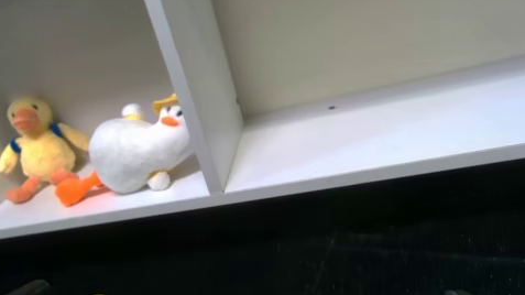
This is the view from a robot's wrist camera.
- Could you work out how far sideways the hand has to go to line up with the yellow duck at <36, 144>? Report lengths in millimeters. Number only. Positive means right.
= -245
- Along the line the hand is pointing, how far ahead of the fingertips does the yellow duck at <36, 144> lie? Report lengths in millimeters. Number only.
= 339
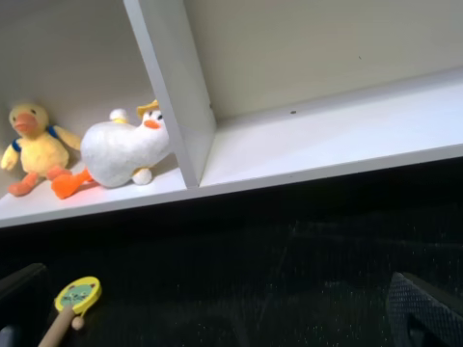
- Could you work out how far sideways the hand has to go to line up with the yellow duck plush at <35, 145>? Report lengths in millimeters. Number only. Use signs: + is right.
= -245
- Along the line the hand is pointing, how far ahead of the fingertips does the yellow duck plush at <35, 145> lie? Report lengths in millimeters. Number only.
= 339
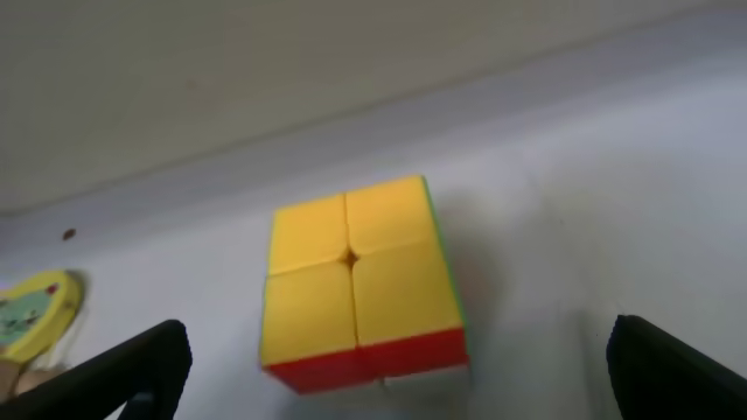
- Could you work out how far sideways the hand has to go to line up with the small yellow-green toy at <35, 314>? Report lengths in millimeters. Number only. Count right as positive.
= -161
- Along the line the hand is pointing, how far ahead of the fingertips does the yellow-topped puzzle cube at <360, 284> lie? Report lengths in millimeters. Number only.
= 14
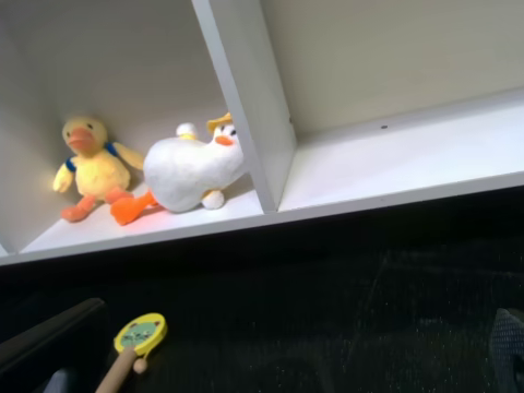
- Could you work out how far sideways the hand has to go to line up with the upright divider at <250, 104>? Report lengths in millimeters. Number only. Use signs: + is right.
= -30
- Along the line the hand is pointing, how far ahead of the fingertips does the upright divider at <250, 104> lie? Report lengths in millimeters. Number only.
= 232
